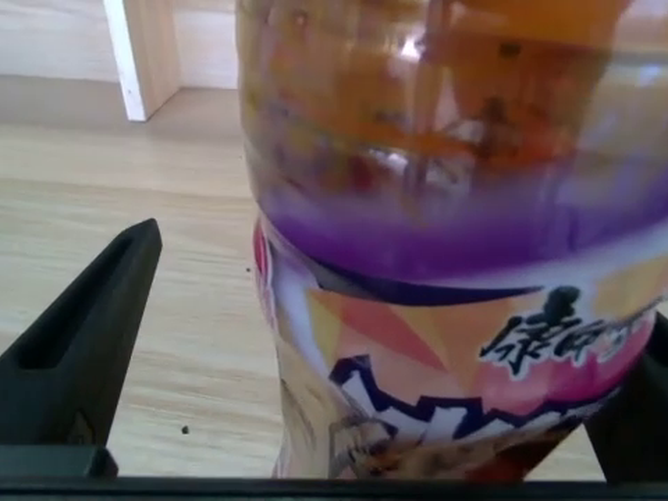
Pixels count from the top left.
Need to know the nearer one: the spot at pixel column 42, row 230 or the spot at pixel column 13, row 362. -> spot at pixel column 13, row 362
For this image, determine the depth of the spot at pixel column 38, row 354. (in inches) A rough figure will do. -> 3
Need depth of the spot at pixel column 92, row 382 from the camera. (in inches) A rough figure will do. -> 3
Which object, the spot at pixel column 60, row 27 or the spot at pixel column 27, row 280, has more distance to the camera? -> spot at pixel column 60, row 27
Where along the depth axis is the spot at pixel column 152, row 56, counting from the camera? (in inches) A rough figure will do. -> 17
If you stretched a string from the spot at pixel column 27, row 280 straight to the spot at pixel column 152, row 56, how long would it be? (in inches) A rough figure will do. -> 11
